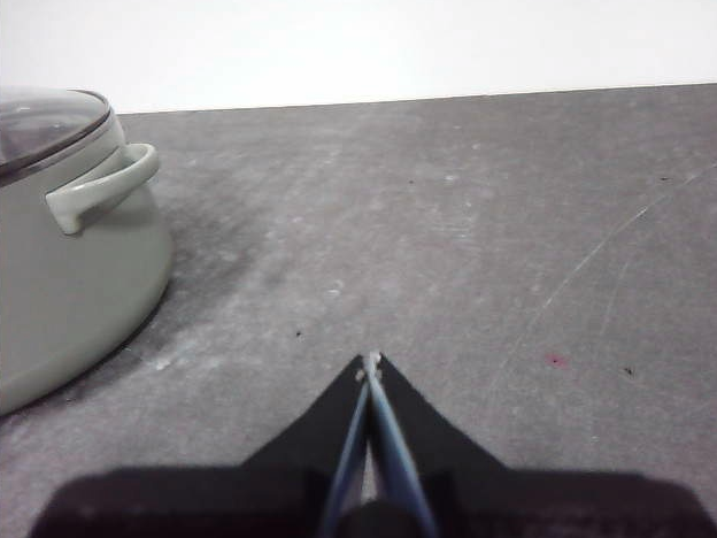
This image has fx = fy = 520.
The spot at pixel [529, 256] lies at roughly 378 millimeters from the camera.
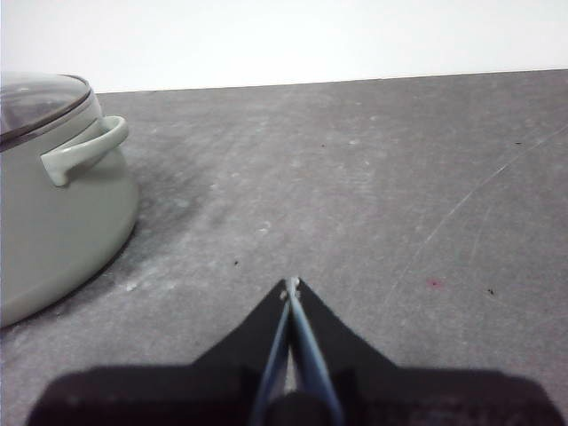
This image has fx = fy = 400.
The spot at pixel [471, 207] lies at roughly 365 millimeters from the camera.
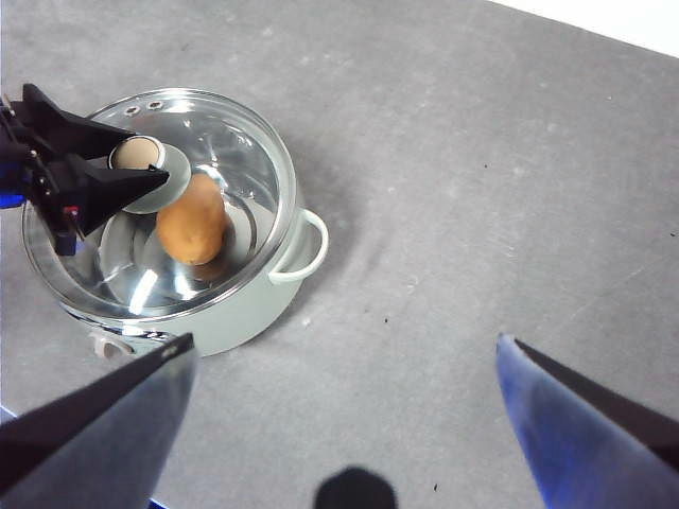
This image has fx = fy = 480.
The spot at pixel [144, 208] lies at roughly 390 millimeters from the camera.
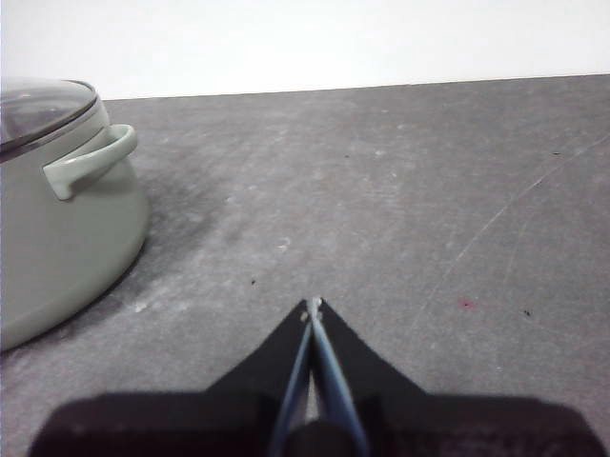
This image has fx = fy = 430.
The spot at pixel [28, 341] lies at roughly 315 millimeters from the camera.
